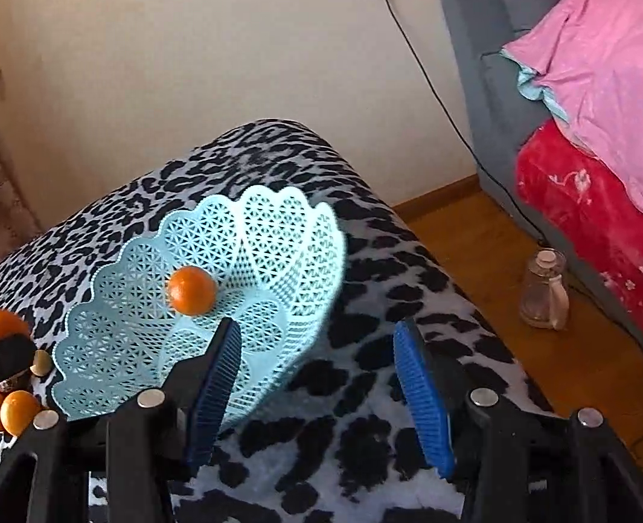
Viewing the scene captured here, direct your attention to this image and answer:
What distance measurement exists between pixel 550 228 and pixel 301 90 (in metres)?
0.92

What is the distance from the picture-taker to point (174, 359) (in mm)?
249

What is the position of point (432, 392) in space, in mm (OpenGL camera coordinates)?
(27, -32, -84)

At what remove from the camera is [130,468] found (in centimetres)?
5.6

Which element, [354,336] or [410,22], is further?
[410,22]

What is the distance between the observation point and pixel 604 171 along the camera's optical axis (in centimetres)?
71.6

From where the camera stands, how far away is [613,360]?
0.72 m

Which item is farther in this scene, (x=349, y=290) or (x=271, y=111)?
(x=271, y=111)

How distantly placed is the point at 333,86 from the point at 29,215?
126.2cm

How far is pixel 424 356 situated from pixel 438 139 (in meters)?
1.37

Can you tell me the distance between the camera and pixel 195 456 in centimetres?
7.1

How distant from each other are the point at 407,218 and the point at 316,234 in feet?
4.17

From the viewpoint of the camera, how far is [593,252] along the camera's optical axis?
79.7 centimetres

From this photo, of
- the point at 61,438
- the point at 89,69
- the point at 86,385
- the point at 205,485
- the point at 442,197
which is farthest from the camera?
the point at 442,197

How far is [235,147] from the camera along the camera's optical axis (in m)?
0.52

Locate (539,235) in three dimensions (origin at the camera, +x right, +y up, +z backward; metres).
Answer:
(0.718, 0.073, -1.072)

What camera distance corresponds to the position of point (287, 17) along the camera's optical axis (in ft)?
3.29

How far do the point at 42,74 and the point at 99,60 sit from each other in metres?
0.25

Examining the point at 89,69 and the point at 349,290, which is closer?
the point at 349,290

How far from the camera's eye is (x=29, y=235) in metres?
1.12

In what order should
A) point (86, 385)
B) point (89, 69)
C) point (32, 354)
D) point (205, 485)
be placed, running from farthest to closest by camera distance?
point (89, 69) > point (86, 385) > point (205, 485) > point (32, 354)

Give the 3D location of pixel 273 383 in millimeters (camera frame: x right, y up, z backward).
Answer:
(-19, -49, -142)

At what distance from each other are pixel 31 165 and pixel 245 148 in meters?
1.20
